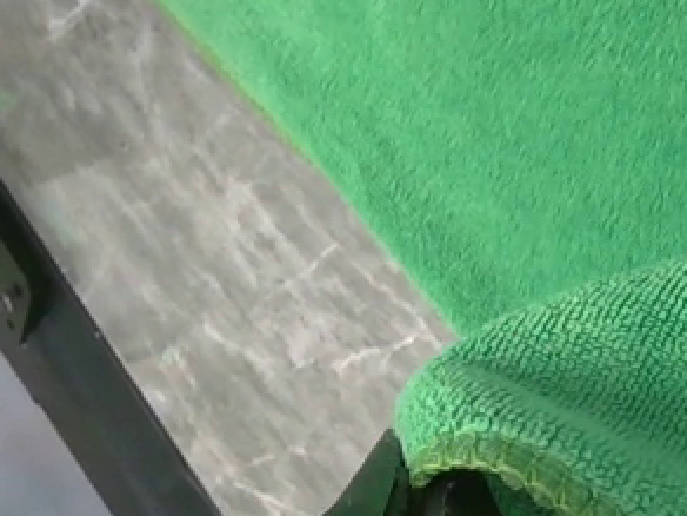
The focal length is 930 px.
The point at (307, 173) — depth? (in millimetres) Its depth is about 254 mm.
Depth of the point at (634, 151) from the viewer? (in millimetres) Around 160 mm.
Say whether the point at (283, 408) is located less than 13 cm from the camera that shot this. No.
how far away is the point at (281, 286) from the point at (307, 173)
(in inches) It's about 2 in.
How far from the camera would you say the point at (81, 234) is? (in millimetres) About 392 mm.
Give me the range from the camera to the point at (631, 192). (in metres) 0.16 m or so.
